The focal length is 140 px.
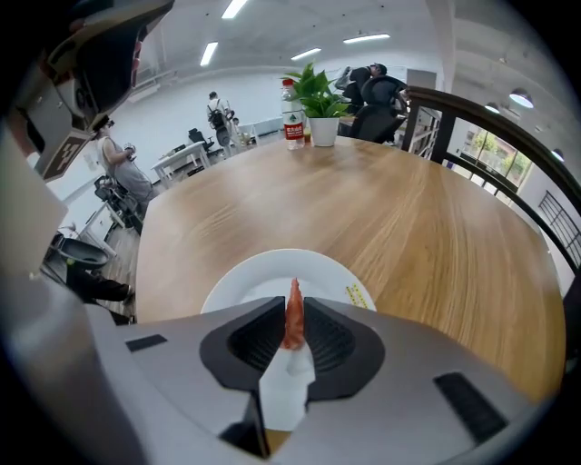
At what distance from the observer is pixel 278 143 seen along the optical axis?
1.820 feet

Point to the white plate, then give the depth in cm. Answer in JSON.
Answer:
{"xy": [245, 282], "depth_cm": 13.9}

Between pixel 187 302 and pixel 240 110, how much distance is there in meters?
6.248

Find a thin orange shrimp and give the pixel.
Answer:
(294, 318)

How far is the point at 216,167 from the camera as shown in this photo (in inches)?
17.59

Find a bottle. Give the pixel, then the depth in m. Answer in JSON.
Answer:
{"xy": [292, 116], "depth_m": 0.362}

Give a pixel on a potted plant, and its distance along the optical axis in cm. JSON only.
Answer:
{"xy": [323, 113], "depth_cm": 36.0}

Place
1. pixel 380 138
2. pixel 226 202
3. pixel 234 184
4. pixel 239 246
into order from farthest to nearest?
pixel 380 138 > pixel 234 184 > pixel 226 202 > pixel 239 246

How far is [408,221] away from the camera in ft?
0.573

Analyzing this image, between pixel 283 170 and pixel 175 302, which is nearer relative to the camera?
pixel 175 302

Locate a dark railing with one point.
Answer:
(522, 138)

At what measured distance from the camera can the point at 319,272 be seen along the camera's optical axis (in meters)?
0.137

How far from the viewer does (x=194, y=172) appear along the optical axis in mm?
2236

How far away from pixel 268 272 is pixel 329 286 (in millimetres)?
66

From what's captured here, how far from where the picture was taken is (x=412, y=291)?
0.110 metres

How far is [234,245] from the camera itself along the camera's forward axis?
184 millimetres

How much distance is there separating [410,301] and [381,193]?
0.629ft

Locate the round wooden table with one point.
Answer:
[428, 227]

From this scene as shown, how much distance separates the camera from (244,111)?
13.310 ft

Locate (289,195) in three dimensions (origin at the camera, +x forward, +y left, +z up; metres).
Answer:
(0.252, 0.008, 0.066)

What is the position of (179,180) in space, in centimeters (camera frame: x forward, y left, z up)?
(303.2, 314.6, 139.8)

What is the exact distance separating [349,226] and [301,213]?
75 millimetres
